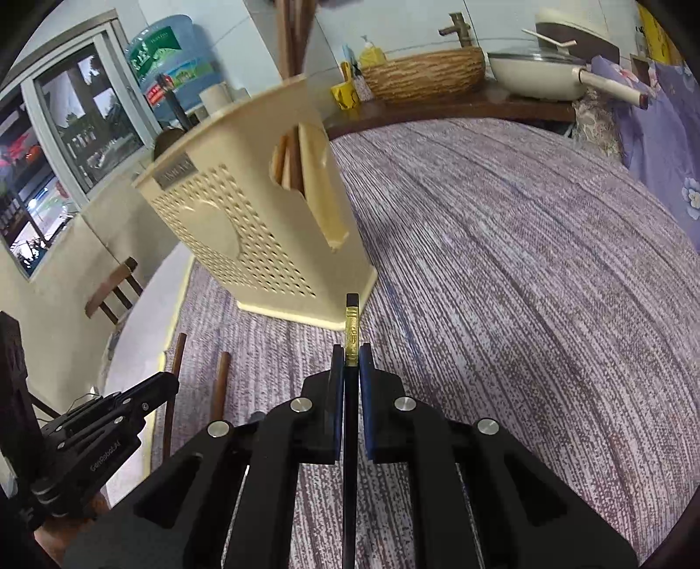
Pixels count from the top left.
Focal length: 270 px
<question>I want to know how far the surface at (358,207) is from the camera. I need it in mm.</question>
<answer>About 299 mm.</answer>
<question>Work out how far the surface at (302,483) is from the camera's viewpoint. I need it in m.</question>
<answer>About 0.121 m.</answer>
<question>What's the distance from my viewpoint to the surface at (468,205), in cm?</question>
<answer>About 23.5 cm.</answer>
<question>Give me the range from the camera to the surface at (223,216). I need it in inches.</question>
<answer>About 5.2 in.</answer>
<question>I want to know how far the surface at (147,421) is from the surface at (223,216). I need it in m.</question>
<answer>About 0.224 m.</answer>
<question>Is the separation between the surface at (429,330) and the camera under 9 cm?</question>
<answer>No.</answer>
